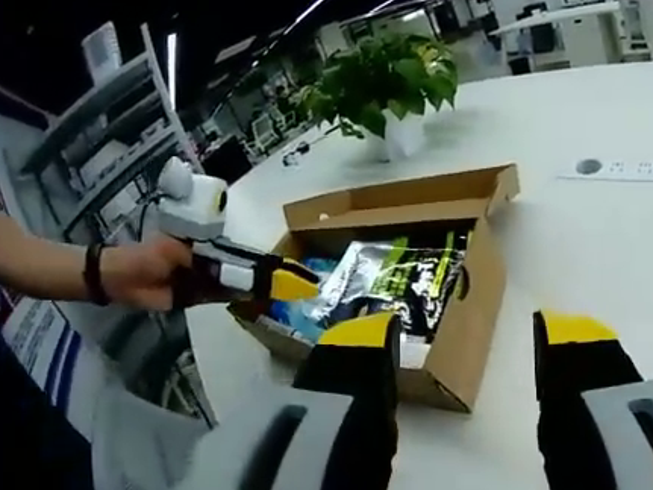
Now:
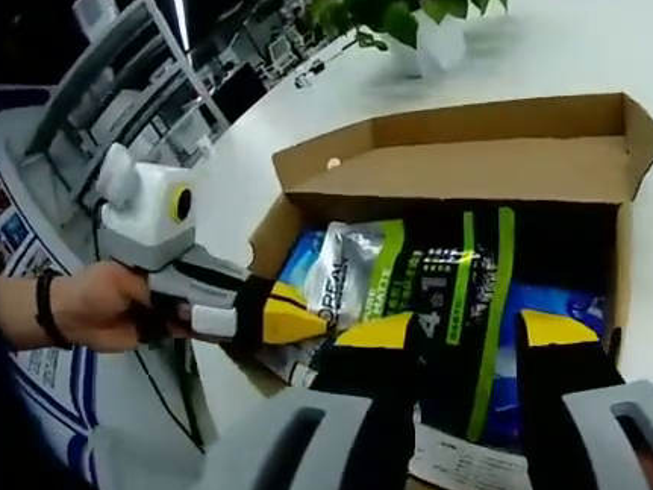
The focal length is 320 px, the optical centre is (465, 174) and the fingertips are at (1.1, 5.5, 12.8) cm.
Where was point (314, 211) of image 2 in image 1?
[310, 246]
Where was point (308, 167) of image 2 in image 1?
[307, 217]
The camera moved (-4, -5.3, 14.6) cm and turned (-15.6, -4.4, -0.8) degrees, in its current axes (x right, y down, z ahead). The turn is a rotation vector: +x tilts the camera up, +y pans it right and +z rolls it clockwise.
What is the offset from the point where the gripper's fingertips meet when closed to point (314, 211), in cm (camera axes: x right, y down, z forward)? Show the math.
Same point in image 1: (310, 246)
Lens distortion: too large to triangulate
Estimated depth ≈ 27.4 cm
Right of the camera ≈ -14.1 cm
Down from the camera ≈ 3.4 cm
Offset = (right, down, depth) - fingertips = (-14.1, 3.4, 27.4) - (1.1, 5.5, 12.8) = (-15.2, -2.1, 14.6) cm
Is that point where the fingertips would close? no
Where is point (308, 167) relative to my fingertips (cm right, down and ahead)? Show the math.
Same point in image 1: (307, 217)
Lens distortion: too large to triangulate
Estimated depth ≈ 30.6 cm
Right of the camera ≈ -16.4 cm
Down from the camera ≈ -0.7 cm
Offset = (right, down, depth) - fingertips = (-16.4, -0.7, 30.6) - (1.1, 5.5, 12.8) = (-17.5, -6.2, 17.8) cm
Is that point where the fingertips would close? no
